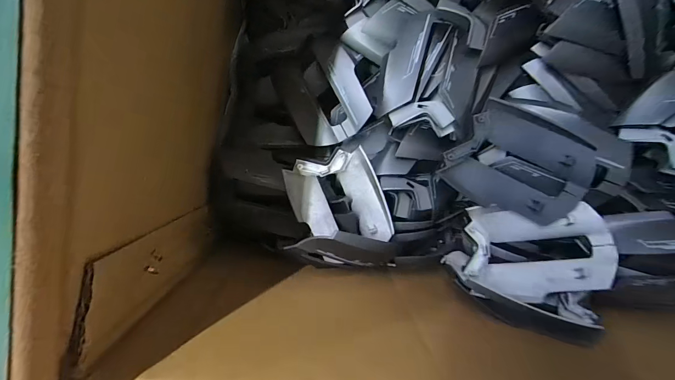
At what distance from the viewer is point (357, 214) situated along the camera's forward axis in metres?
0.23

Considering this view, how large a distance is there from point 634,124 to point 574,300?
111 mm

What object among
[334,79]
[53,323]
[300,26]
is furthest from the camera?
[300,26]

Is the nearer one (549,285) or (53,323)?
(53,323)

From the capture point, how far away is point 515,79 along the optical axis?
0.21 m

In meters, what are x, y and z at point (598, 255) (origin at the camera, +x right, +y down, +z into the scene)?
(0.148, 0.037, 0.182)

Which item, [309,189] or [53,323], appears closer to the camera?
[53,323]

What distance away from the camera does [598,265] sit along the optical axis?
17.8 cm

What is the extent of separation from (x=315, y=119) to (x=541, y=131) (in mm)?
142

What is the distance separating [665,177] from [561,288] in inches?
3.58

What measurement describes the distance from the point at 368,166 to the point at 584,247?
13.8 centimetres

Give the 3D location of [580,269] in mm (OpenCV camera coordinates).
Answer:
(137, 45, 181)

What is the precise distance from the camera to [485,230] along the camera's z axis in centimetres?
21.0

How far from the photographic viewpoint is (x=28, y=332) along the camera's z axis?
0.274 ft

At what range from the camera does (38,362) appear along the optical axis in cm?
8.7

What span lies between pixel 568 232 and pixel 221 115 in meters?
0.24

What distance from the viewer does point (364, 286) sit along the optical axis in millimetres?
219

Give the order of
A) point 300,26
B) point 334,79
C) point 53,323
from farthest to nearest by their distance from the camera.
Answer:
point 300,26 → point 334,79 → point 53,323

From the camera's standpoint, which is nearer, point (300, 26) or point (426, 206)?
point (426, 206)

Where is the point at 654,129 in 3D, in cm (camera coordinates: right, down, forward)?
(18.9, -3.6, 19.2)

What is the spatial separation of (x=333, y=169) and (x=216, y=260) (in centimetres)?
10.6

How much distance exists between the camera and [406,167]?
0.707 feet

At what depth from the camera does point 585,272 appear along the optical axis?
7.06 inches
